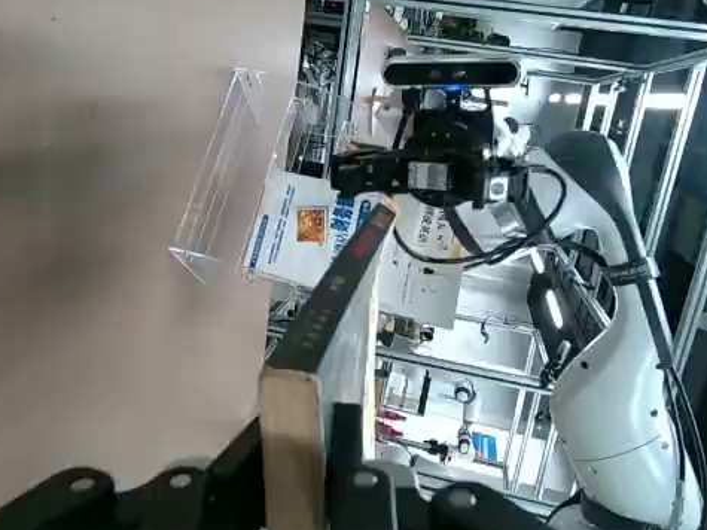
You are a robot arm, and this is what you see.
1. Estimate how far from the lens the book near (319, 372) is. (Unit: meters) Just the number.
0.114
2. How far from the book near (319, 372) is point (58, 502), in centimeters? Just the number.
5.1
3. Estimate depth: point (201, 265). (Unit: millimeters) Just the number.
916
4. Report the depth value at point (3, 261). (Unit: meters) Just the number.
0.491
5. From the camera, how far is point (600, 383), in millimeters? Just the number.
607
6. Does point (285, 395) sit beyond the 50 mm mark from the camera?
yep
